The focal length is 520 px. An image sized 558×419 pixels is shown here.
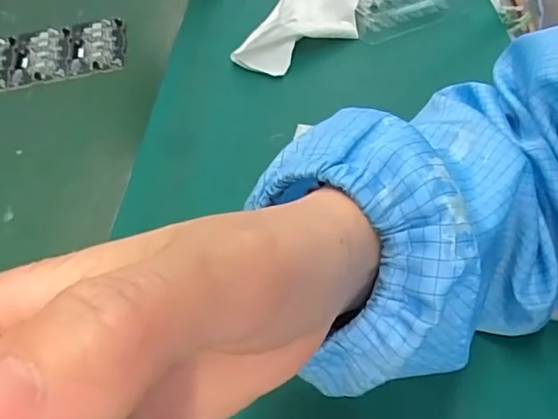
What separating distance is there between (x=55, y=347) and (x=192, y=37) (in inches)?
19.55

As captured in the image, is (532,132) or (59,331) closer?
(59,331)

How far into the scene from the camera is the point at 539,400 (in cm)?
28.1

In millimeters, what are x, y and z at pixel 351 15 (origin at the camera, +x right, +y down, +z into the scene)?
(74, -199, 515)

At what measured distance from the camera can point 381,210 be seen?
162 mm

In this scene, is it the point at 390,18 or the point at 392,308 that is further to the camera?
the point at 390,18

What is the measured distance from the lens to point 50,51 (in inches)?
22.41

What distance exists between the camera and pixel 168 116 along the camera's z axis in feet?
1.56

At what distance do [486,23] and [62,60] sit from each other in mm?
456

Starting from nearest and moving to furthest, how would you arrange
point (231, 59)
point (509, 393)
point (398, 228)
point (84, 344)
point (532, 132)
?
1. point (84, 344)
2. point (398, 228)
3. point (532, 132)
4. point (509, 393)
5. point (231, 59)

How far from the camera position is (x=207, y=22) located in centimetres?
55.7

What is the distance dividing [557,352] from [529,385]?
0.03 meters

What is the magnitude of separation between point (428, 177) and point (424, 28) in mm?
427

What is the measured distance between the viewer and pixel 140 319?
8.1cm

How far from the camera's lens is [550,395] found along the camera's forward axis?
0.28 m

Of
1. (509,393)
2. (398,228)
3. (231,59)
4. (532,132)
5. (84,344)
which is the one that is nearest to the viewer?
(84,344)

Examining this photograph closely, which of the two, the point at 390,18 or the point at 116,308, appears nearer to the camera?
the point at 116,308

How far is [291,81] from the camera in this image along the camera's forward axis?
19.38 inches

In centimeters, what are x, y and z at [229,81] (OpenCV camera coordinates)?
(-4.6, -12.3, 49.5)

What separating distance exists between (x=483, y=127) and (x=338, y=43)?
0.959ft

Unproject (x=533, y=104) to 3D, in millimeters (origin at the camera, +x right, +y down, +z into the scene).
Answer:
(125, -51, 243)

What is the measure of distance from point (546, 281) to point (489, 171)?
73 millimetres

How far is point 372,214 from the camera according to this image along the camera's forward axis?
0.16 m
